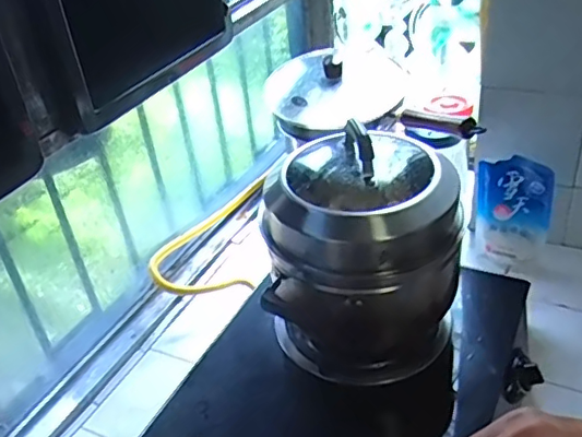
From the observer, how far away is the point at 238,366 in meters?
0.783

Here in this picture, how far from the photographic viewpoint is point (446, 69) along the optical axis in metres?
1.257

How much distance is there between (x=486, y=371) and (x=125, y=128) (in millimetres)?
629

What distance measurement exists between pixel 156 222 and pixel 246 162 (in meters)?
0.284

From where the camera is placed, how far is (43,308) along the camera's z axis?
0.864 meters

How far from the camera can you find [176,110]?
1.058 metres

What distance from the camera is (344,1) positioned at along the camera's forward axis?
123.0 centimetres

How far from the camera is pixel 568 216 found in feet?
3.114

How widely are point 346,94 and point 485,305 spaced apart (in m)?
0.596

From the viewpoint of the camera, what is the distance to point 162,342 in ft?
2.997

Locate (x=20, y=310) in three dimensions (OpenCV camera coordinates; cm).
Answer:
(-37.3, 12.7, 84.6)

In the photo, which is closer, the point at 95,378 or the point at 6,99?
the point at 6,99

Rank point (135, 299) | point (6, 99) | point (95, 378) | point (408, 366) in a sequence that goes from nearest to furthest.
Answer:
point (6, 99)
point (408, 366)
point (95, 378)
point (135, 299)

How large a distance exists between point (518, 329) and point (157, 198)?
604 millimetres

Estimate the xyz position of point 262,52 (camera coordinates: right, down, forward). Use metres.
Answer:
(-0.057, -0.333, 1.239)

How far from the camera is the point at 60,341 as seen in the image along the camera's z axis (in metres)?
0.875

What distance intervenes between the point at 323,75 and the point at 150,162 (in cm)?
34.5

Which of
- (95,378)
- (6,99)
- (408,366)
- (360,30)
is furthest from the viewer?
(360,30)

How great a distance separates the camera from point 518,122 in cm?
92.3

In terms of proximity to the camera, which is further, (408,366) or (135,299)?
(135,299)

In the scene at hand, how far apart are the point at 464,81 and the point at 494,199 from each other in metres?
0.398

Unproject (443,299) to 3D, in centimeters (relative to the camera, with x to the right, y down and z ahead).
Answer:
(18.5, 9.9, 74.5)
